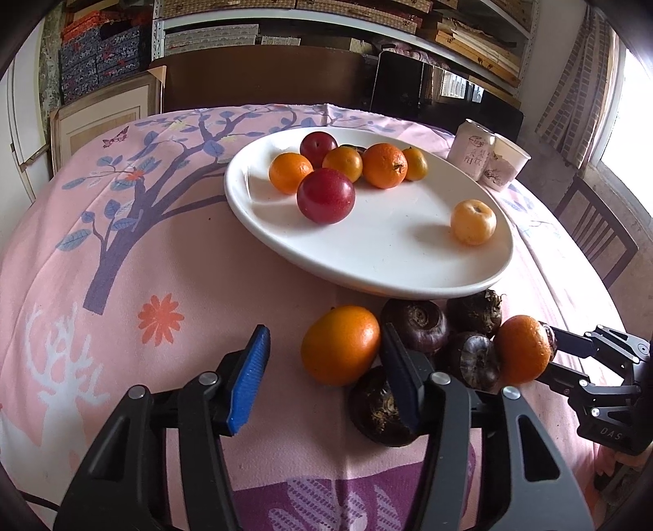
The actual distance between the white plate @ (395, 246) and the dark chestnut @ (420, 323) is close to 2.8 inches.
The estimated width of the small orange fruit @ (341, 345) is 1.5 inches.
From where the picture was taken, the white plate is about 7.1 inches away.
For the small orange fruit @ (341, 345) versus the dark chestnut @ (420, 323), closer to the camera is the small orange fruit.
